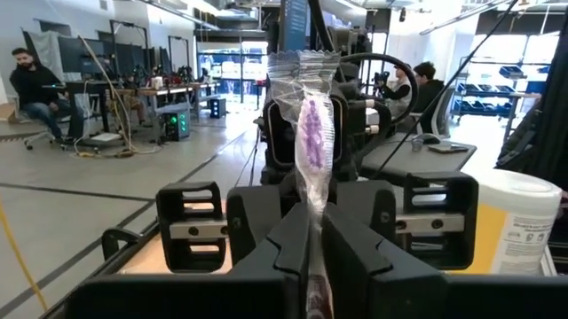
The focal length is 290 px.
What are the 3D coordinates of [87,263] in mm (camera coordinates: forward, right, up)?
(1848, -1291, -660)

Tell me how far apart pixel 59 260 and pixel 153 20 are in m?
4.783

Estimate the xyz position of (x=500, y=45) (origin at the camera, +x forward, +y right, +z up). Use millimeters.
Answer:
(4433, 3350, 1822)

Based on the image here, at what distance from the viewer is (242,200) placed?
0.154 meters

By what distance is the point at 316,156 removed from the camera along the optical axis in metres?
0.109

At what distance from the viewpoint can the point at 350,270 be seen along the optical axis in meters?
0.072

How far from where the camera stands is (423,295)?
0.040 meters

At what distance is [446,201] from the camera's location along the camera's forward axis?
17.1 centimetres

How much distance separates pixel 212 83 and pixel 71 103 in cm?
222.6

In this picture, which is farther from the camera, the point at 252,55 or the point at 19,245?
the point at 252,55

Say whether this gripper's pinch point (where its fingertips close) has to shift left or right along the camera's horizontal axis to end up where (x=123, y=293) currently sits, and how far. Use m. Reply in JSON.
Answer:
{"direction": "left", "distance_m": 0.031}

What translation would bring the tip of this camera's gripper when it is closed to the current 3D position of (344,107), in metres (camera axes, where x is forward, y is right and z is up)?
(0.060, 0.024, 0.051)

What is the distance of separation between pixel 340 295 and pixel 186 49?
609.6cm

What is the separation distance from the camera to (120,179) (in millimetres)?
3256

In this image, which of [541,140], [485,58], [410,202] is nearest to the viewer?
[410,202]

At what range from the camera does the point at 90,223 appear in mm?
2319

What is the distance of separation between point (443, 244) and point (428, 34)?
5724 millimetres

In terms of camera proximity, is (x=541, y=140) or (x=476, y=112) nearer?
(x=541, y=140)

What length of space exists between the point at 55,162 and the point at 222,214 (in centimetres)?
457.0

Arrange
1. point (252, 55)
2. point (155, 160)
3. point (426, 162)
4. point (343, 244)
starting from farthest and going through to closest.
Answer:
point (252, 55) > point (155, 160) > point (426, 162) > point (343, 244)

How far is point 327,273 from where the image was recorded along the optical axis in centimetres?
9.5

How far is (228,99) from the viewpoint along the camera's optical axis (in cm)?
558.2

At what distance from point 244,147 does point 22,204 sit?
2752 mm

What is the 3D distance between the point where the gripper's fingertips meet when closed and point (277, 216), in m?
0.043

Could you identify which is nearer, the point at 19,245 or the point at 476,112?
the point at 19,245

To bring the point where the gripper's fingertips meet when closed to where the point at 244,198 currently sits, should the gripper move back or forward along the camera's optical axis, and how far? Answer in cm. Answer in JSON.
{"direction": "forward", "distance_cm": 4.5}

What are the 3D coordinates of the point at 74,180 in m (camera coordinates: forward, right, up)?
(3.171, -2.352, -0.201)
